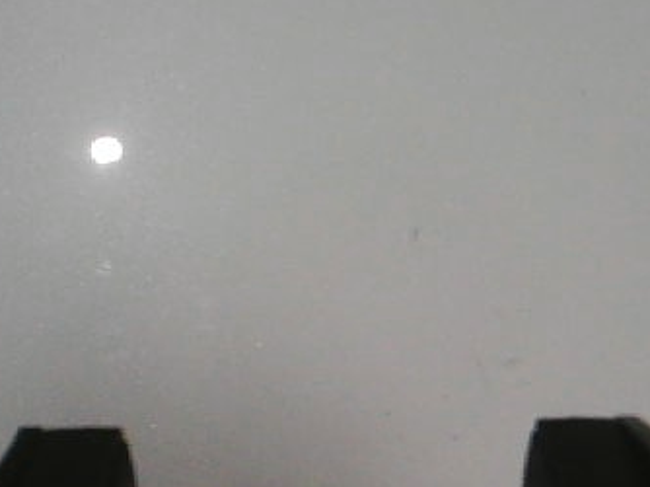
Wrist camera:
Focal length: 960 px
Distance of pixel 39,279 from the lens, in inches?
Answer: Looks like 14.2 inches.
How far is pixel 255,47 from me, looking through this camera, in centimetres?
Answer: Looks like 41.9 centimetres.
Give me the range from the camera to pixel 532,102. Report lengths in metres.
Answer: Its depth is about 0.417 metres.
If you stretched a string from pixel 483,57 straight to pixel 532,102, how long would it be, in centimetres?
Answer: Roughly 3.0 centimetres in a straight line.
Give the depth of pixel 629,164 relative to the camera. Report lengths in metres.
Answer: It's 0.406 metres away.
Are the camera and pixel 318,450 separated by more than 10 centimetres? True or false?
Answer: True
